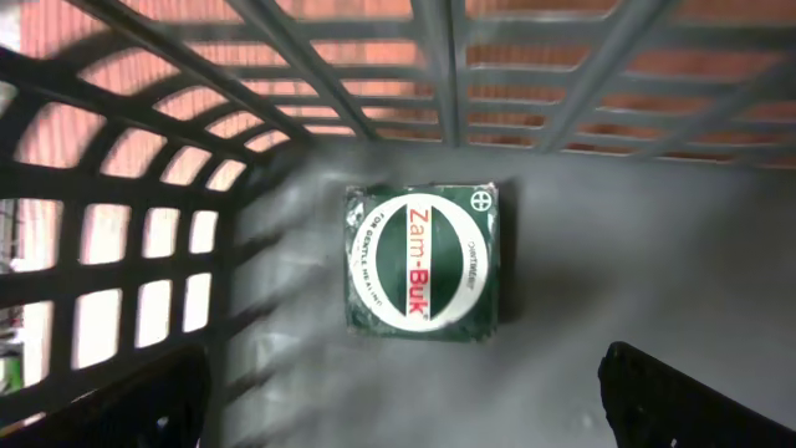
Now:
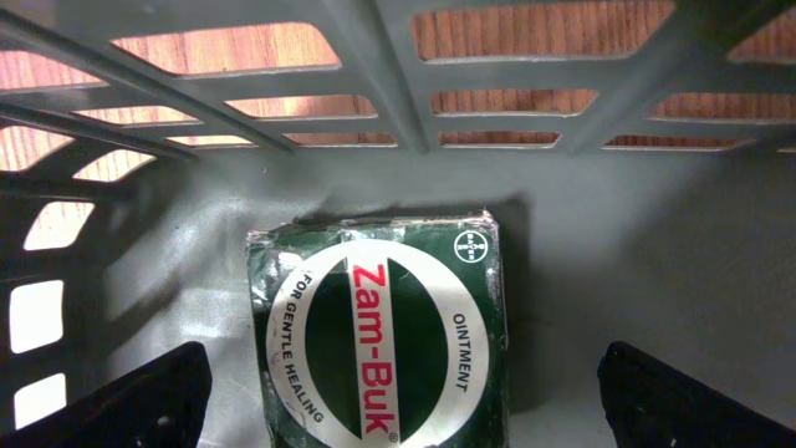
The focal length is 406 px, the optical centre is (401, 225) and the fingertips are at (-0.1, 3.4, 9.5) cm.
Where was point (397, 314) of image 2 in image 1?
[434, 240]
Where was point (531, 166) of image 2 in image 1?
[523, 158]
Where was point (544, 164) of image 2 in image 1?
[531, 157]
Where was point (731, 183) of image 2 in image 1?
[645, 178]
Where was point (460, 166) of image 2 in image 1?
[478, 157]
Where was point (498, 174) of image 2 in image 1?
[501, 164]
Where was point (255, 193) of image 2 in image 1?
[347, 170]
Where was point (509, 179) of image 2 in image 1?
[508, 168]
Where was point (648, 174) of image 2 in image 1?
[590, 169]
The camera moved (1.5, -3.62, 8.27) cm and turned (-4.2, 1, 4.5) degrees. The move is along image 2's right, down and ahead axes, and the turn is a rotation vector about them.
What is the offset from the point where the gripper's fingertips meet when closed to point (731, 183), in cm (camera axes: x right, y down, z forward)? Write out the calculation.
In image 1: (645, 178)
Lens distortion: small
Corrected for the turn = (645, 178) rotated by (4.2, -1, -4.5) degrees = (633, 129)
Disparity in x = 633 − 731 = -98 px
Pixels from centre = 633 − 401 = 232 px
Depth = (focal length × move right − pixels from centre × move ahead) / disparity = (406 × 1.5 − 232 × 8.27) / (-98) = (609 − 1918.64) / (-98) = -1309.64 / (-98) = 13.4 cm
Right of the camera ≈ 11.1 cm
Down from the camera ≈ -1.4 cm
Offset = (right, down, depth) − fingertips = (11.1, -1.4, 13.4) − (-0.1, 3.4, 9.5) = (11.2, -4.8, 3.9) cm
Between the fingers? no
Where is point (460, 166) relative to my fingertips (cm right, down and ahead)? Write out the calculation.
In image 1: (478, 157)
Lens distortion: small
Corrected for the turn = (478, 157) rotated by (4.2, -1, -4.5) degrees = (465, 121)
Disparity in y = 121 − 166 = -45 px
Pixels from centre = 121 − 225 = -104 px
Depth = (focal length × move down − pixels from centre × move ahead) / disparity = (406 × (-3.62) − (-104) × 8.27) / (-45) = (-1469.72 − (-860.08)) / (-45) = -609.64 / (-45) = 13.5 cm
Right of the camera = (x − centre x) × depth / focal length = (460 − 401) × 13.5 / 406 = 2.0 cm
Down from the camera = (y − centre y) × depth / focal length = (166 − 225) × 13.5 / 406 = -2.0 cm
Offset = (right, down, depth) − fingertips = (2.0, -2.0, 13.5) − (-0.1, 3.4, 9.5) = (2.1, -5.4, 4.0) cm
Between the fingers? no
